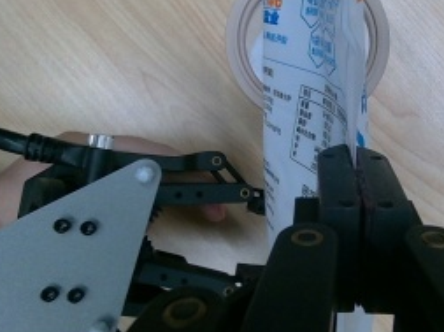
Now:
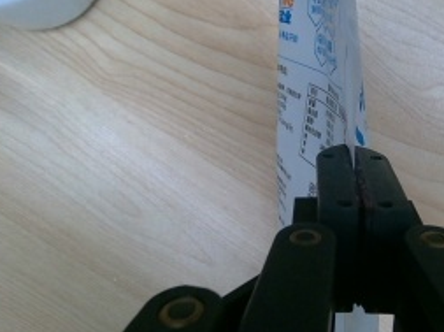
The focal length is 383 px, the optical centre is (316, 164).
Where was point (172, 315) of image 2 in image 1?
on the gripper
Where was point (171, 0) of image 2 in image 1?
[394, 133]
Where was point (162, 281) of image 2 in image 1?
out of view
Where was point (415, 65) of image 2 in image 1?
out of view
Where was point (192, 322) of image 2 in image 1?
on the gripper
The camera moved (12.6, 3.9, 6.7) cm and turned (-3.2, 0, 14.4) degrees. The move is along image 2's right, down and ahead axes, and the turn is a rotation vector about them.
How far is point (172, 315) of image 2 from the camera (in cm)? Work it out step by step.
Same point in image 1: it moves with the camera, so can't triangulate
Depth ≈ 5.9 cm
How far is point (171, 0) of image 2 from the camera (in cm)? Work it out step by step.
Same point in image 1: (394, 133)
Lens distortion: small
With the camera's turn undone = (394, 133) rotated by (3.2, 0, -14.4) degrees = (382, 93)
Disparity in x = 382 − 171 = 211 px
Pixels from centre = 382 − 316 = 66 px
Depth = (focal length × move right − pixels from centre × move ahead) ÷ disparity = (383 × 12.6 − 66 × 6.7) ÷ 211 = (4825.8 − 442.2) ÷ 211 = 4383.6 ÷ 211 = 20.8 cm
